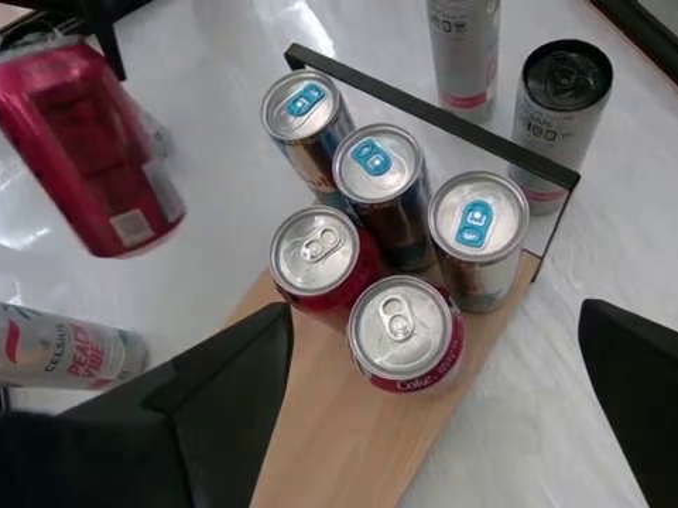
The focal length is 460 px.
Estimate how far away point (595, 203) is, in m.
0.414
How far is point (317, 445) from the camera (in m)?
0.343
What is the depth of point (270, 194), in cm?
47.9
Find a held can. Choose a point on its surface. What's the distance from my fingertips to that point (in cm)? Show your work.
Where the fingertips would meet: pixel (438, 332), depth ≈ 10.9 cm
Held can: pixel (84, 148), depth ≈ 24.9 cm
Ahead = object depth - fingertip depth = 24.9 - 10.9 = 14.0 cm
Right of the fingertips ≈ -18.0 cm
Down from the fingertips ≈ -7.6 cm
Straight-line distance = sqrt(ahead^2 + right^2 + down^2) = sqrt(14.0^2 + (-18.0)^2 + (-7.6)^2) = 24.0 cm
